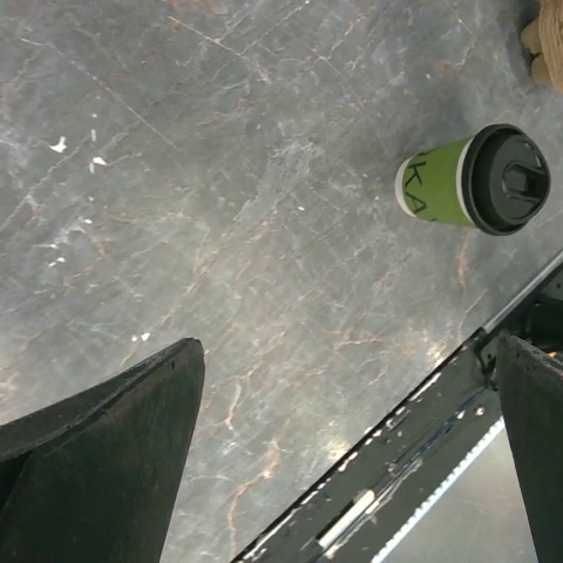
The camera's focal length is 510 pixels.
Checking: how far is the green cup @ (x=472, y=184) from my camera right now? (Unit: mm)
396
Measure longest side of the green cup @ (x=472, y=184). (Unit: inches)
5.1
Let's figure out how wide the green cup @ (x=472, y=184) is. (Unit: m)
0.080
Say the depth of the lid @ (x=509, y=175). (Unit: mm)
398
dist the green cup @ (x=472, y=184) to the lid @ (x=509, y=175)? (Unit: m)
0.031
